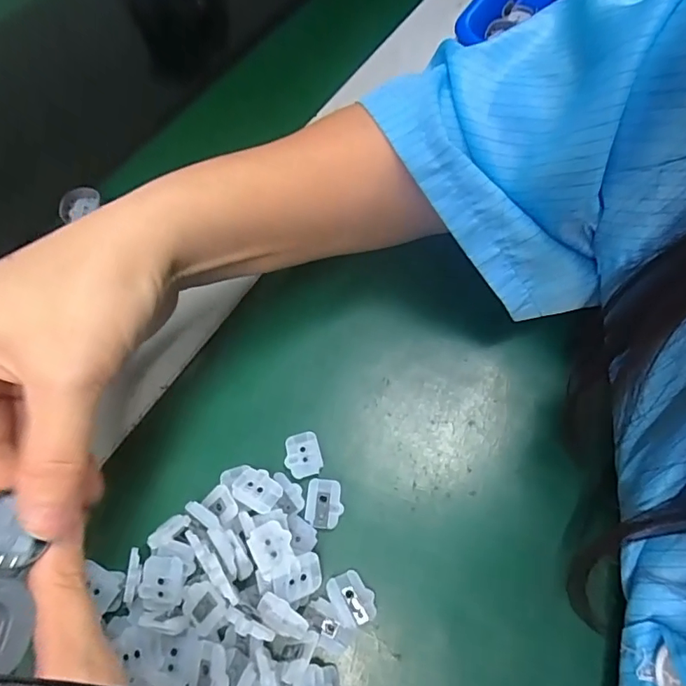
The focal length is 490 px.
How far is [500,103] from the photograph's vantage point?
222 mm

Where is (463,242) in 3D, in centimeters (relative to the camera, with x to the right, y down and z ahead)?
(5.7, -4.7, 22.8)

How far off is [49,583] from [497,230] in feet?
0.72

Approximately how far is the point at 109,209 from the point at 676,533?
0.759ft

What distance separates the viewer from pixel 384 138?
0.714ft

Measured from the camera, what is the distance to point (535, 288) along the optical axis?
239 mm

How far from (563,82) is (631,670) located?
0.772ft

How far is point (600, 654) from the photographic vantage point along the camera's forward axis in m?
0.20

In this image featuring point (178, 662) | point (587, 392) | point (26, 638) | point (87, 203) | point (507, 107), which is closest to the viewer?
point (26, 638)

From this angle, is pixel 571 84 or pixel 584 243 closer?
pixel 571 84

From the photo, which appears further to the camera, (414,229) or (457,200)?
(414,229)

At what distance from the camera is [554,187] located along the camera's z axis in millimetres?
207

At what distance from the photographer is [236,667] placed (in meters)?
0.19

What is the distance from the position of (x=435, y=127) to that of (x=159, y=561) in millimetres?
220

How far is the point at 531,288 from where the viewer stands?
0.24m

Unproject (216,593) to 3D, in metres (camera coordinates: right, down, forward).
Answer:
(-0.049, 0.098, 0.189)

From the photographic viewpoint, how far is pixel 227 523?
215 mm

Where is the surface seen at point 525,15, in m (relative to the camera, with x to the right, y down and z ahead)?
(0.141, -0.254, 0.377)

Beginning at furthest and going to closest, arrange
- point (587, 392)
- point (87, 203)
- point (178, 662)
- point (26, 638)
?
1. point (87, 203)
2. point (587, 392)
3. point (178, 662)
4. point (26, 638)

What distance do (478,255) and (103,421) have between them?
0.20 m

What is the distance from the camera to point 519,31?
0.746 feet

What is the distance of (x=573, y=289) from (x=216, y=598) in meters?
0.21

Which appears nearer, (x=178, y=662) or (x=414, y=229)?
(x=178, y=662)
